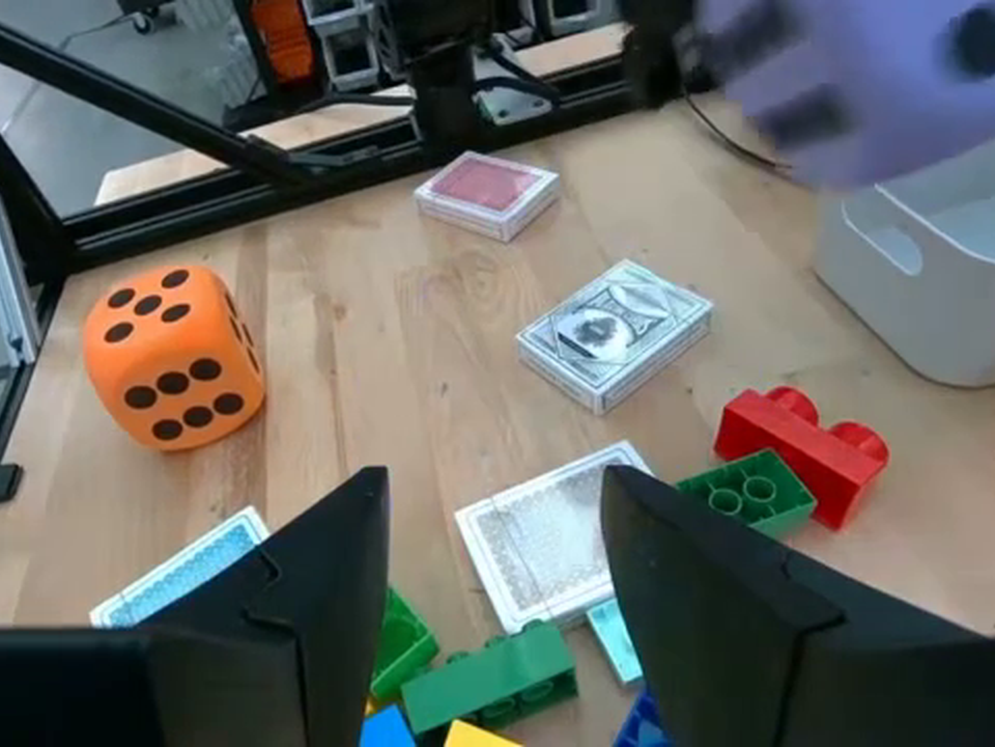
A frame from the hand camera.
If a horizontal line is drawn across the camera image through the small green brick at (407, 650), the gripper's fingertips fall above it.
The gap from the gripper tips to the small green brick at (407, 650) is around 18 cm.
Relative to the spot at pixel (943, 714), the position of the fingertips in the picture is higher.
